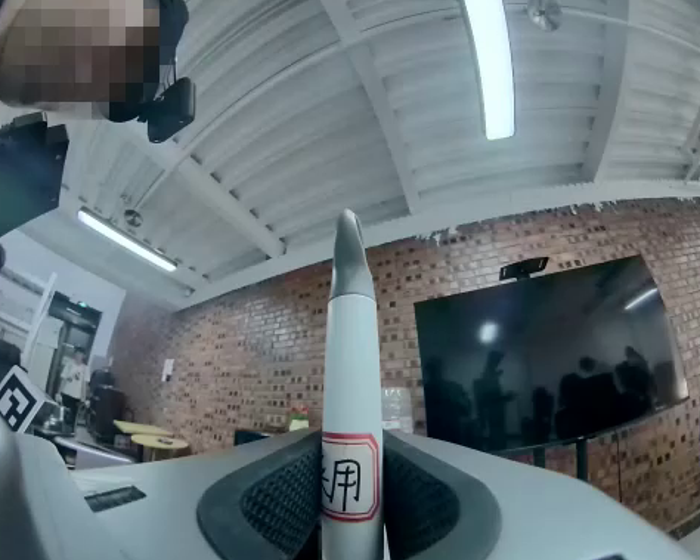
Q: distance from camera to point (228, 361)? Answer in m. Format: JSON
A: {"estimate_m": 2.195}
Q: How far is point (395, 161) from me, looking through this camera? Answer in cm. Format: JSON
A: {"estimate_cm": 168.0}
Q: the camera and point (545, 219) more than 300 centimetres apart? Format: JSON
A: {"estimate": false}
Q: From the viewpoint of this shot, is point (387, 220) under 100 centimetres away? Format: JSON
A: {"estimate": false}
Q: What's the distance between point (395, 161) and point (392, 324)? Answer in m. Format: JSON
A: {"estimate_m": 1.289}
